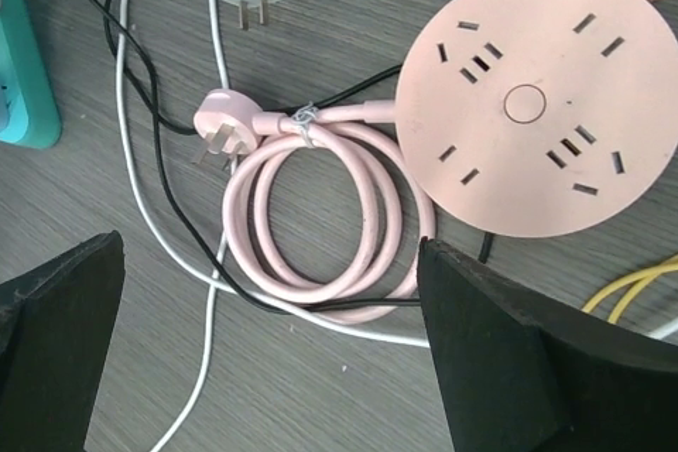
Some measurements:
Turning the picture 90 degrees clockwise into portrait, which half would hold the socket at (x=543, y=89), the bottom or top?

Bottom

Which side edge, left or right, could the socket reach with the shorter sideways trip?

Right

